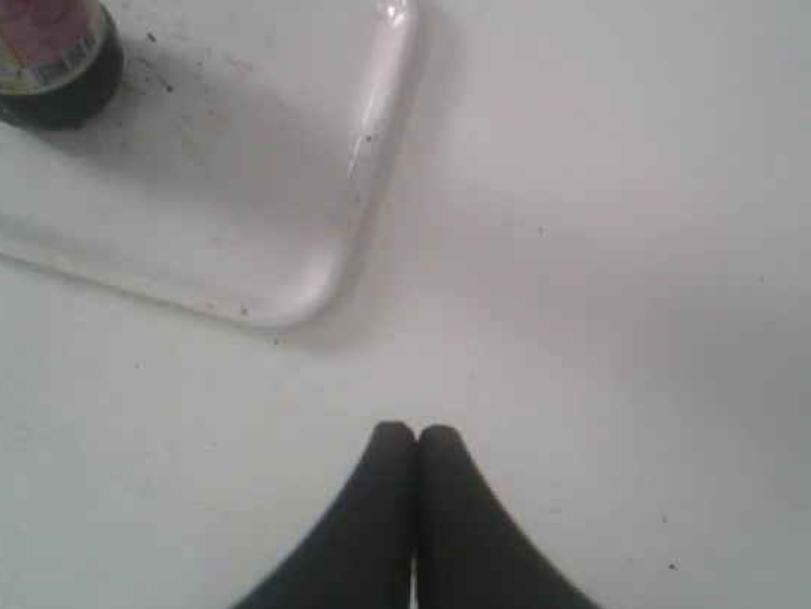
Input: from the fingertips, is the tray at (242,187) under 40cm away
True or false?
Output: true
